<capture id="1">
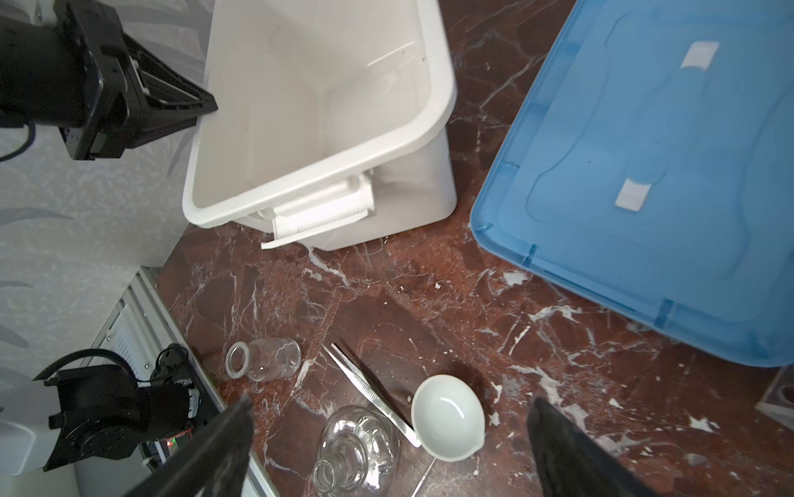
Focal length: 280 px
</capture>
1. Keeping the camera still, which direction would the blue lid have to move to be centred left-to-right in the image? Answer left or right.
Left
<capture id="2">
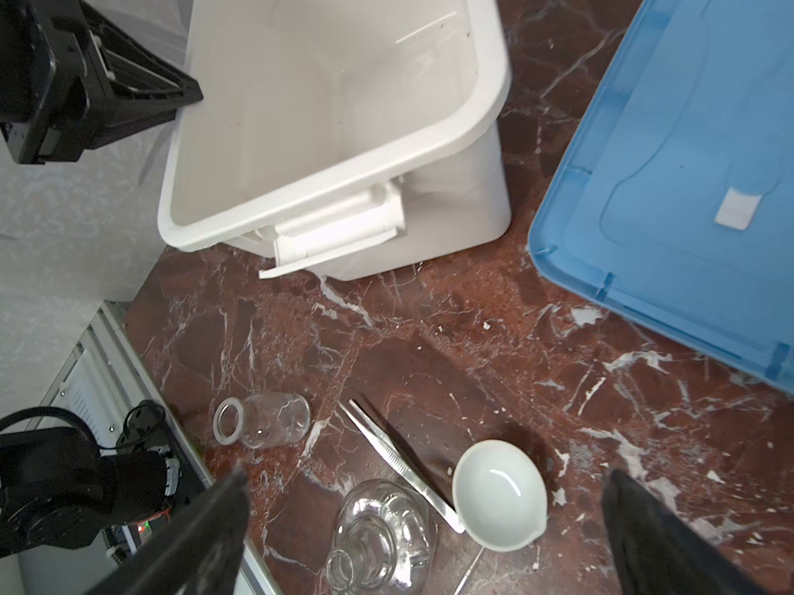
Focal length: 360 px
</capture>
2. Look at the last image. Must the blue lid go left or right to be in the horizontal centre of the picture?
Left
